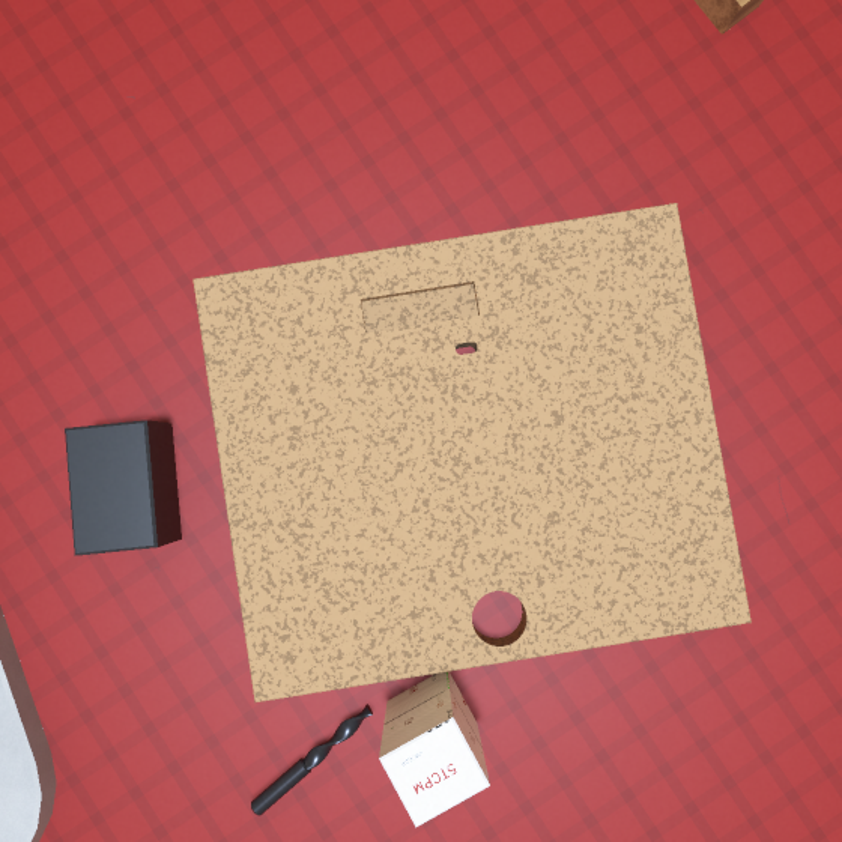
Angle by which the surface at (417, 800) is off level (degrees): 0
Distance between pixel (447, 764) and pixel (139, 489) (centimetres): 15.2
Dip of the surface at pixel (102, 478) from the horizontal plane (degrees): 0
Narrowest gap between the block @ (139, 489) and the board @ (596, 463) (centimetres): 2.1
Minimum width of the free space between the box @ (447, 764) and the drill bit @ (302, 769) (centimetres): 0.7
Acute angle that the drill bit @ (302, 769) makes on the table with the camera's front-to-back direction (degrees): 50
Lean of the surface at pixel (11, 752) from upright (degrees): 90
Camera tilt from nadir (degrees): 3
